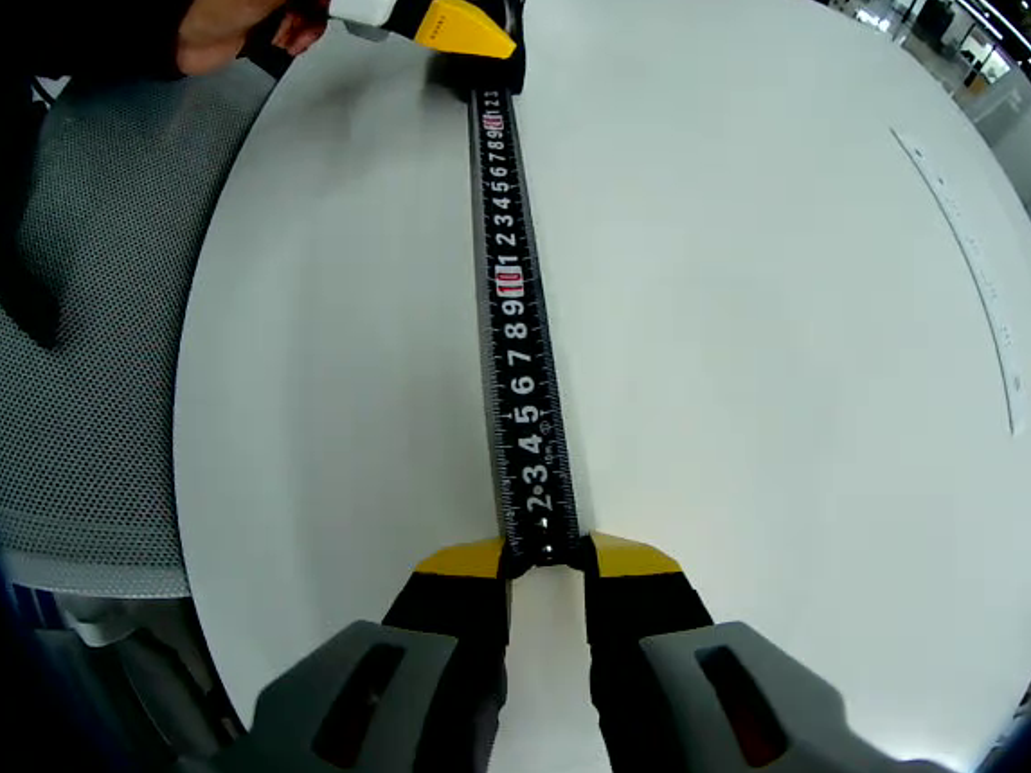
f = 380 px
The distance from the camera to the tape measure at (526, 419) comes out to 118mm.
For the tape measure at (526, 419), the width is 22mm.
